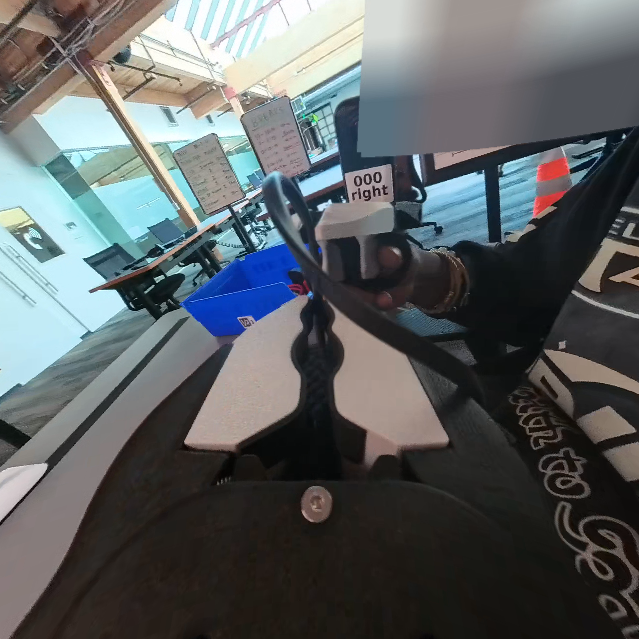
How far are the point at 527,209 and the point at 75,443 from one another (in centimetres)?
268.0

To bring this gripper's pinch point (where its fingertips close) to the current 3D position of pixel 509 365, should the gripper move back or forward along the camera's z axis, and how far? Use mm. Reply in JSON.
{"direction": "forward", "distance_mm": 130}

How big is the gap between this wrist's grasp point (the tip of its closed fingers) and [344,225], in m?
0.041

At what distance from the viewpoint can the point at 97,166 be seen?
462.6cm

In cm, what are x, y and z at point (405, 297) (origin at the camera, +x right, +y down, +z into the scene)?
(7.0, -1.8, 21.9)

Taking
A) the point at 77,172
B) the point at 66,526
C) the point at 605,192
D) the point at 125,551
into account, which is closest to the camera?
the point at 125,551

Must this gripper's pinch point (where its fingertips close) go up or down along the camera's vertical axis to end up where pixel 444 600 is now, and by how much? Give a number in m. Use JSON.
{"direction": "down", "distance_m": 0.051}

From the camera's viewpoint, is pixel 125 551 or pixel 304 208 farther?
pixel 304 208

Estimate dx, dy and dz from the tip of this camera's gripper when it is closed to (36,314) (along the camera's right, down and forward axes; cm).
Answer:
(-406.9, -6.9, 370.6)

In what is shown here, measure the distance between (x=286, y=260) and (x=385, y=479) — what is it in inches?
24.36

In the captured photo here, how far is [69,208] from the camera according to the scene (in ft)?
15.056

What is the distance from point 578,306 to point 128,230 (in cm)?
625.2

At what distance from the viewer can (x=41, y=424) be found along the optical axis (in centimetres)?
236.1

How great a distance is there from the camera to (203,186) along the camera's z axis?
143.7cm

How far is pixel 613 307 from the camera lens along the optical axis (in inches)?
7.20

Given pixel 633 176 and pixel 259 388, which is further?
pixel 633 176

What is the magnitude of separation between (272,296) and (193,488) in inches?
15.78

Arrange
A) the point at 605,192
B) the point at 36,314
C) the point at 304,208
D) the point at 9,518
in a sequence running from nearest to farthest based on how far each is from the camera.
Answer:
the point at 304,208, the point at 605,192, the point at 9,518, the point at 36,314

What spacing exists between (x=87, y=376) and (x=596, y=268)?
12.655 ft

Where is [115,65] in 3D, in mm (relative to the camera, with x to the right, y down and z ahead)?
(-3109, -3875, 4088)

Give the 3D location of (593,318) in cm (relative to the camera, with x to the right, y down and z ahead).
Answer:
(19.5, -0.1, 19.1)

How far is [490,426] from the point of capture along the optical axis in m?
0.067

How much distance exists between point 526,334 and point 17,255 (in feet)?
19.125

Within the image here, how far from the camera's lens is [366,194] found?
0.241m

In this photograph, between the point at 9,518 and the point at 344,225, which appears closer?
the point at 344,225

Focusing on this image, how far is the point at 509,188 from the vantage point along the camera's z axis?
7.899 feet

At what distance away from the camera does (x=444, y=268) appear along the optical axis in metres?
0.264
